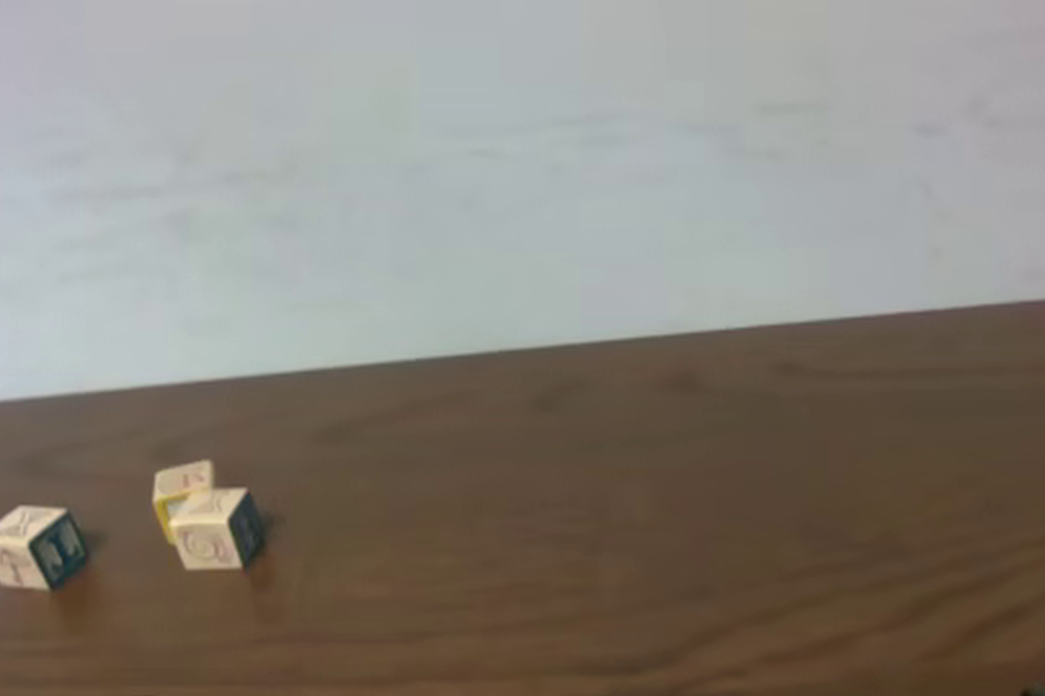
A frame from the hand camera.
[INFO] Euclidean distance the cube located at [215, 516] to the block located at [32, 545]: 8.9 centimetres
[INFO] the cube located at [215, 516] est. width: 4.0 centimetres
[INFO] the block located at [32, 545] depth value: 39.9 centimetres
